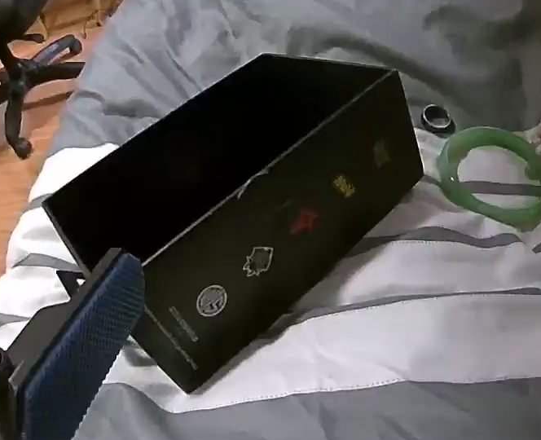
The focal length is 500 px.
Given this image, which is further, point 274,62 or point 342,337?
point 274,62

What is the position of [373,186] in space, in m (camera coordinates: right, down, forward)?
(0.052, -0.017, 0.249)

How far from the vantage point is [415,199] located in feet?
0.892

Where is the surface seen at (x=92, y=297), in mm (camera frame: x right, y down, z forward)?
(-37, 17, 100)

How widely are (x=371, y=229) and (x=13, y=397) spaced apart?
209 mm

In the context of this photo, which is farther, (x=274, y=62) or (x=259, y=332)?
(x=274, y=62)

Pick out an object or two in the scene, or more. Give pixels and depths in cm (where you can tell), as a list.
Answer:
- open black box (264, 196): 20.9 cm
- dark ring (428, 116)

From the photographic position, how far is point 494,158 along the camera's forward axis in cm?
30.1

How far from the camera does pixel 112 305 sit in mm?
106

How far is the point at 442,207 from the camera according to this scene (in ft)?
0.884

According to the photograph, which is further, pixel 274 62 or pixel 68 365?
pixel 274 62

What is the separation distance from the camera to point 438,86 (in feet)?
1.068

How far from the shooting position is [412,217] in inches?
10.19

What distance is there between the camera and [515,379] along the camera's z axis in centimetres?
17.4

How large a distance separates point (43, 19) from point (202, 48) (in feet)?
7.287

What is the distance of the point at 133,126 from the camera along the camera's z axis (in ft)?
1.209

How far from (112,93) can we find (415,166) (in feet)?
0.818

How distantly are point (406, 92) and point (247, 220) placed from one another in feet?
0.592
